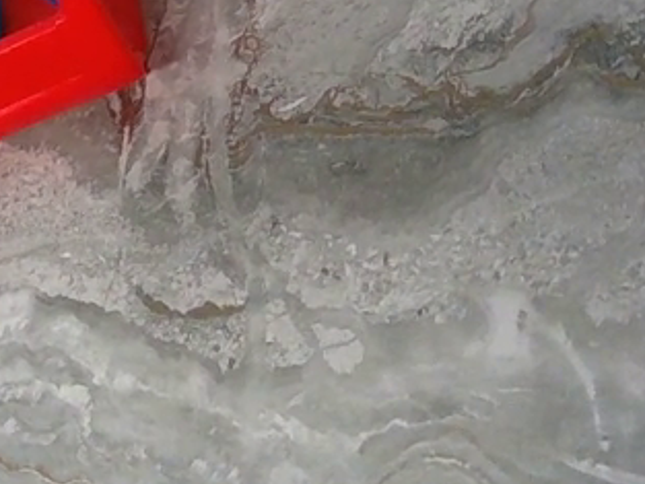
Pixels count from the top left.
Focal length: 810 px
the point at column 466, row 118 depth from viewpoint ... 22.7 cm.
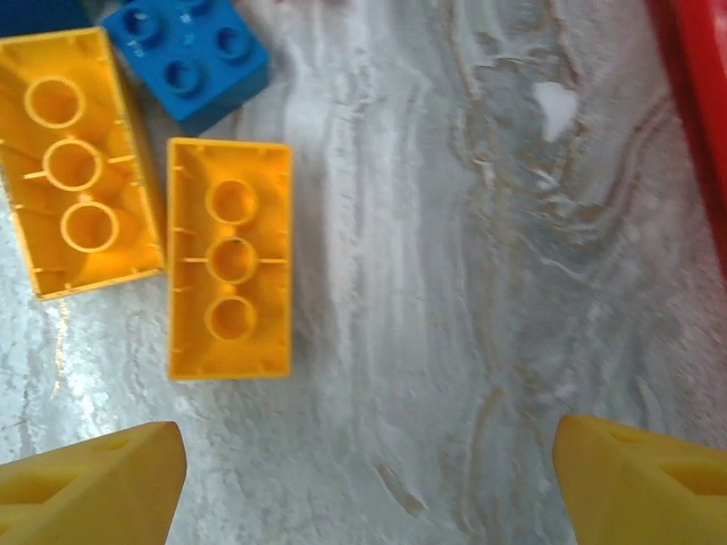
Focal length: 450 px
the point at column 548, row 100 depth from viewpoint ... 16.1 cm.
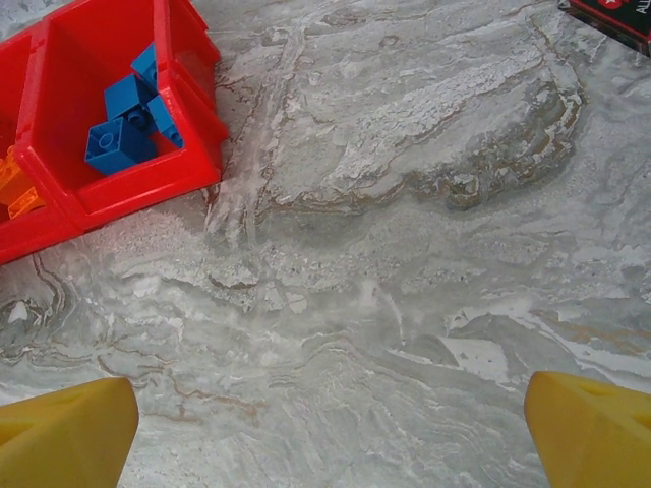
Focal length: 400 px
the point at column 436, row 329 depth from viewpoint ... 21.9 cm.
